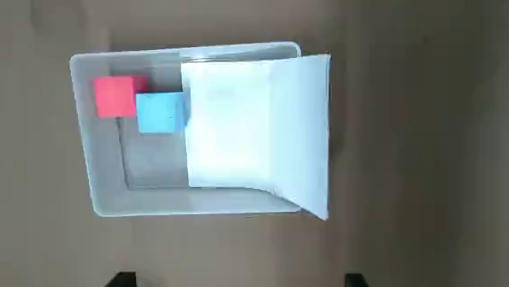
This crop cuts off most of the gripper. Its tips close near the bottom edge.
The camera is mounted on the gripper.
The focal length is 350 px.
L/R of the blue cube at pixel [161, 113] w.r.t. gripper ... left
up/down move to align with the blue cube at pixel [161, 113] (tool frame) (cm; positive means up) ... 7.9
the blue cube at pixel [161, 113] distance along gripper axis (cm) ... 39.2
